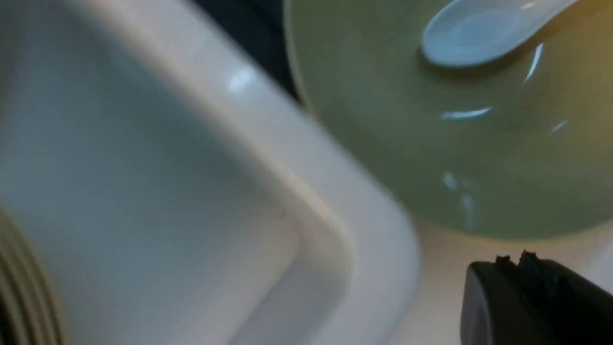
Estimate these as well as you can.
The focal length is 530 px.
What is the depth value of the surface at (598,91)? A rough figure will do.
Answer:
Around 28 centimetres.
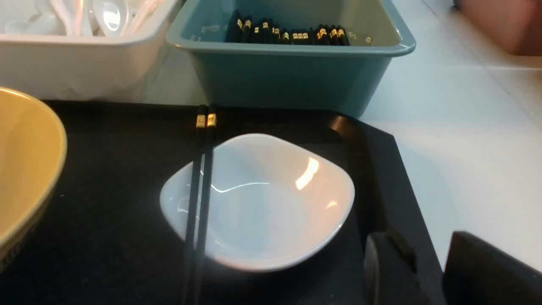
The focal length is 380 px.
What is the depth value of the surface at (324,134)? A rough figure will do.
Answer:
Around 40 centimetres.
